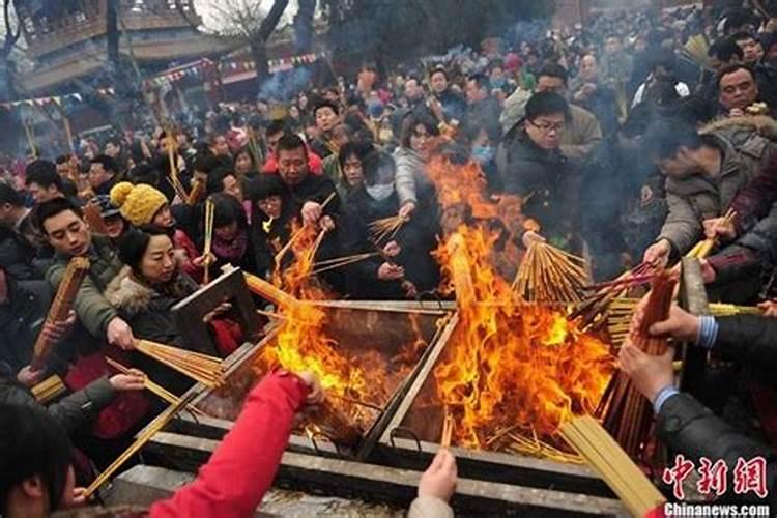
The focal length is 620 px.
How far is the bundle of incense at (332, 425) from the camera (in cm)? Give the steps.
Opposite edges: (308, 404), (352, 445)
Actual size ≈ 27.4 cm
Size in the image = √((352 − 308)² + (445 − 404)²) = 60 px
Distance from the camera = focal length × actual size / size in the image = 620 × 27.4 / 60 = 283.1 cm
